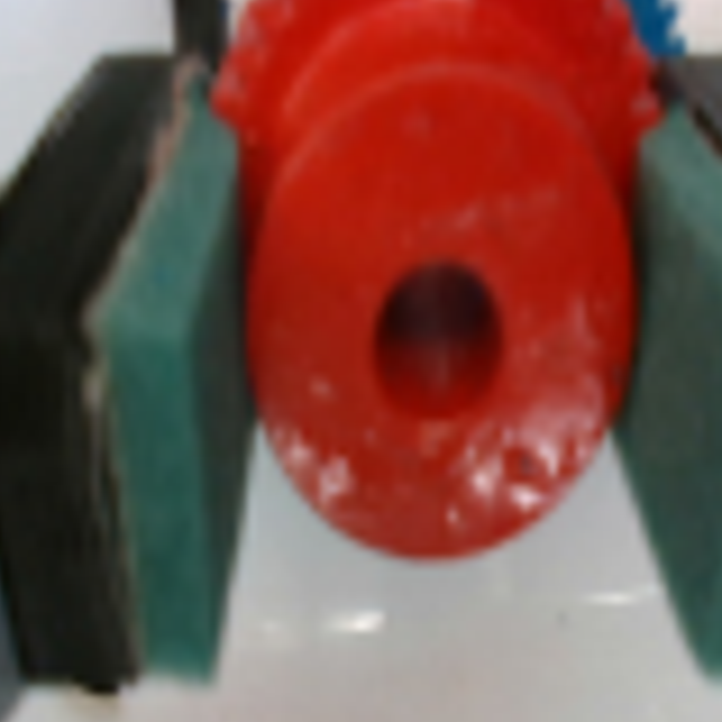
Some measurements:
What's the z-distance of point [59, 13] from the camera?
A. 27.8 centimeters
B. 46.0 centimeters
A.
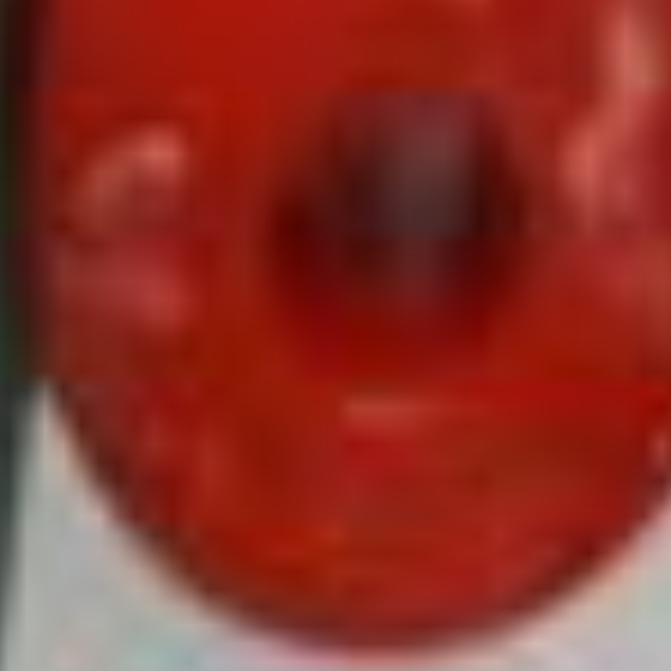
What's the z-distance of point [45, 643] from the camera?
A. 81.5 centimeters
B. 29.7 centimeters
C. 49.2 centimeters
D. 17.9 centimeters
B.
